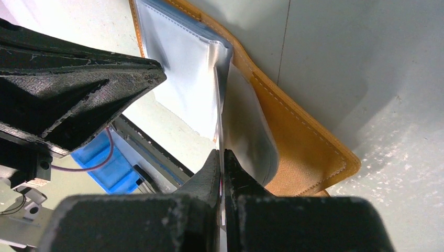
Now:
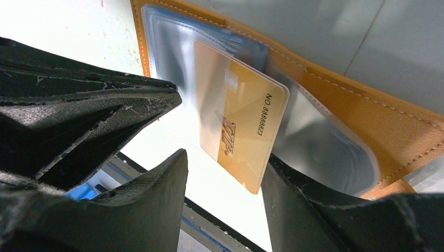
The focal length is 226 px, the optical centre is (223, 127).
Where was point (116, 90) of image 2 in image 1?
[98, 65]
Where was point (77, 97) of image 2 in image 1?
[64, 69]
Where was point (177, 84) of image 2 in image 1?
[163, 64]
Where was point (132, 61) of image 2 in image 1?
[135, 46]
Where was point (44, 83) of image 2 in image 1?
[37, 59]
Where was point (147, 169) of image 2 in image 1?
[166, 150]
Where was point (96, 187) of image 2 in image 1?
[134, 168]
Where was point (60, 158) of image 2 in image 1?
[59, 122]
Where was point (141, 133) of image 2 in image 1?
[154, 114]
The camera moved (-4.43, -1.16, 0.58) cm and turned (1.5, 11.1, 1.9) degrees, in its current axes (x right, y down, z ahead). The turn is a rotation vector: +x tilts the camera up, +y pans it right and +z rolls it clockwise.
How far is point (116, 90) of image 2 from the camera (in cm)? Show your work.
Same point in image 1: (98, 65)
Lens distortion: small
With the camera's turn undone = (98, 65) rotated by (-1.5, -11.1, -1.9) degrees = (32, 68)
Disparity in x = 32 - 116 = -84 px
Pixels from centre = 32 - 223 = -191 px
Depth = (focal length · move right - pixels from centre · move ahead) / disparity = (226 · (-4.43) - (-191) · 0.58) / (-84) = (-1001.18 - (-110.78)) / (-84) = -890.4 / (-84) = 10.6 cm
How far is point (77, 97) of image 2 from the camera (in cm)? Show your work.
Same point in image 1: (64, 69)
Lens distortion: small
With the camera's turn undone = (64, 69) rotated by (-1.5, -11.1, -1.9) degrees = (-14, 72)
Disparity in x = -14 - 77 = -91 px
Pixels from centre = -14 - 223 = -237 px
Depth = (focal length · move right - pixels from centre · move ahead) / disparity = (226 · (-4.43) - (-237) · 0.58) / (-91) = (-1001.18 - (-137.46)) / (-91) = -863.72 / (-91) = 9.5 cm
